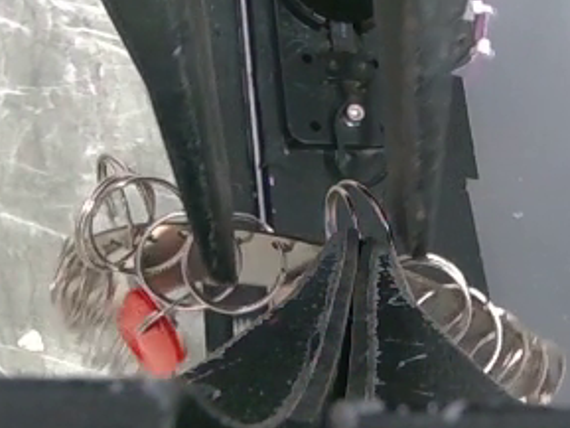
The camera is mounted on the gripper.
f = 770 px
The surface at x=421, y=0 and the surface at x=146, y=139: which one is nearer to the camera?
=> surface at x=421, y=0
How long would a straight line from the surface at x=421, y=0 to the surface at x=352, y=286 be? Use centimeters. Leave out the unit.
=> 4.6
For this image, is the surface at x=352, y=286 less than 20 centimeters away from the camera?
=> yes
How much farther off is the surface at x=444, y=160 than the surface at x=438, y=381? Use centimeters. Leave out the unit.
=> 34.8
Quick sanity check: the surface at x=529, y=8 more than 20 centimeters out from the camera?
=> yes
Tell me how far into the scene the surface at x=458, y=4 sits, measured from the camera. Use centimeters. Leave out the unit.
=> 12.1
Can you estimate how far the surface at x=146, y=139 is from the surface at x=444, y=160? Use centimeters. Leave out the unit.
=> 16.2
